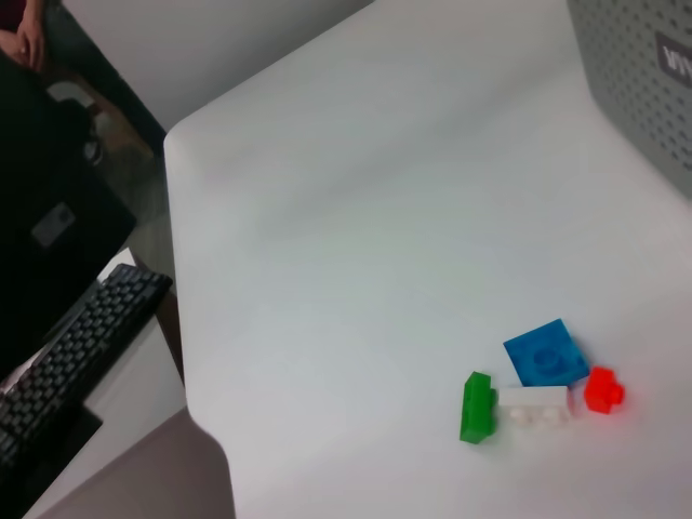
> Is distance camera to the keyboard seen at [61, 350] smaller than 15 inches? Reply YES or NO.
NO.
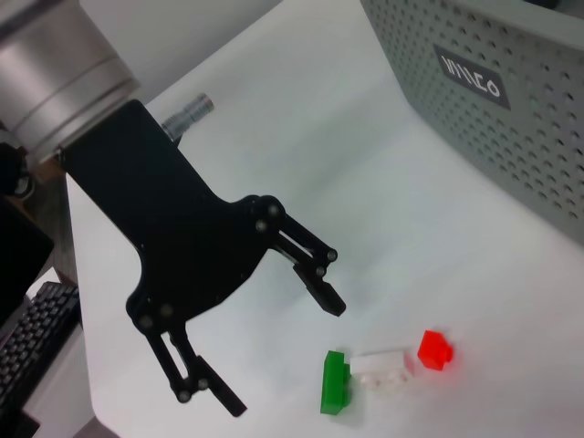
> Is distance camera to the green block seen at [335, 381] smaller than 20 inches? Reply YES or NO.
YES.
